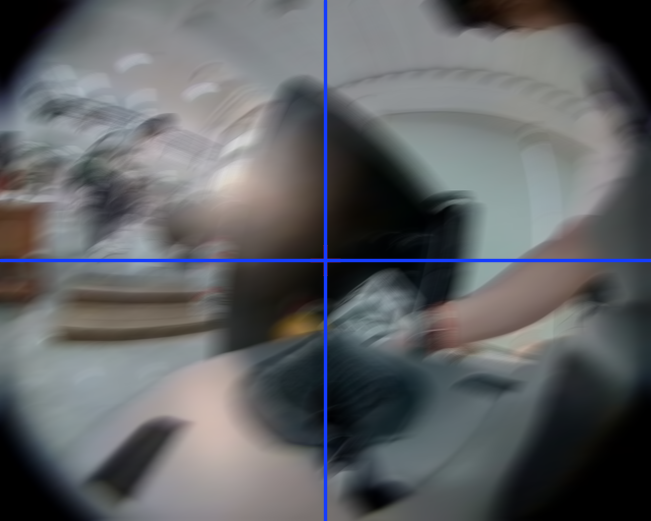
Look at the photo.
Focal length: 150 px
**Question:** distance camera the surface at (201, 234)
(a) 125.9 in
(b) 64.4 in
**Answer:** b

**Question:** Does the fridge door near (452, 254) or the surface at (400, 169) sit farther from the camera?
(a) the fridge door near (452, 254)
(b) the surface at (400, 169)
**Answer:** a

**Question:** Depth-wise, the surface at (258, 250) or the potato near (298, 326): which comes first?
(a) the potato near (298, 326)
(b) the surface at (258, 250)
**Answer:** b

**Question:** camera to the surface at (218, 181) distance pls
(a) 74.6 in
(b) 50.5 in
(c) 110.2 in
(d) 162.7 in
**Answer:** d

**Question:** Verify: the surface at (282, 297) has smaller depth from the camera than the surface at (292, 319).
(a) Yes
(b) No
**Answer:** b

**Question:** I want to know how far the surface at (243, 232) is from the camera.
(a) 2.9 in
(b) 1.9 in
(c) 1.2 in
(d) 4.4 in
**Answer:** d

